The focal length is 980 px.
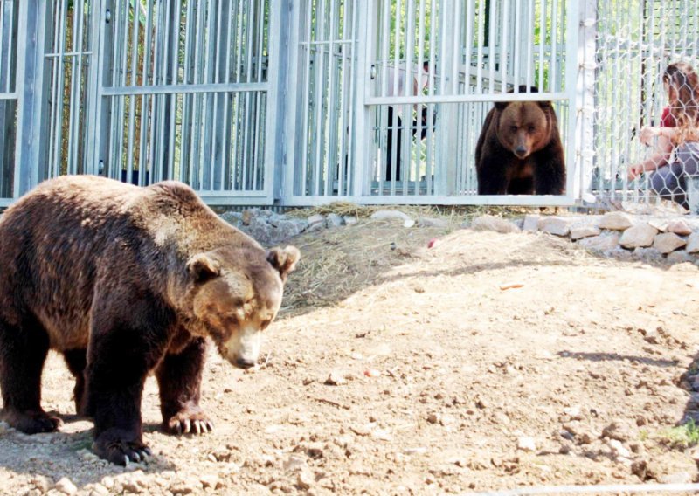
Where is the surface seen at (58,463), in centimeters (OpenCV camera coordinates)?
(-125, 93, 419)

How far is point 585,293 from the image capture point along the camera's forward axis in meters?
6.27

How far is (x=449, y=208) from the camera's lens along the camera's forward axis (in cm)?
854

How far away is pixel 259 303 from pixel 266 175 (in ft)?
16.8

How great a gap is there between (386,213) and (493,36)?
198 cm

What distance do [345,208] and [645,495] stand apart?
210 inches

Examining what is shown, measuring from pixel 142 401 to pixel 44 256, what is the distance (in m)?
1.09

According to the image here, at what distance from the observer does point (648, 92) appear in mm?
8062

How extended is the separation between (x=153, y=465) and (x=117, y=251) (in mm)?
984

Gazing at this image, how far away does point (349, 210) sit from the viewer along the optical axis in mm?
8516

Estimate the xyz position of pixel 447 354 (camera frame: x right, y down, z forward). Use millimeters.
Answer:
(542, 585, 5379)

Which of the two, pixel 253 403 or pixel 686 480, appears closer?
pixel 686 480

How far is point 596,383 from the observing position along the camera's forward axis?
4848 mm

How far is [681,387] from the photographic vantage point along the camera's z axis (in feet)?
15.7

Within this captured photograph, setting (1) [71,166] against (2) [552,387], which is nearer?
(2) [552,387]

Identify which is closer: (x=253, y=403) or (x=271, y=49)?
(x=253, y=403)

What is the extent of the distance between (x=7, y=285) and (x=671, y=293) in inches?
160

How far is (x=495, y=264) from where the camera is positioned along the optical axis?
7109mm

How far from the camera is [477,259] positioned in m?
7.21

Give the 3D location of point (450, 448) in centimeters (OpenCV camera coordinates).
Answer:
(43, 86, 418)

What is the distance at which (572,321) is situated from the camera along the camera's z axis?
5.77m

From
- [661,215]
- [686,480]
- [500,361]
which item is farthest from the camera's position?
[661,215]

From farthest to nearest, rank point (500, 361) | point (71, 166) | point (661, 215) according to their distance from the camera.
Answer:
1. point (71, 166)
2. point (661, 215)
3. point (500, 361)
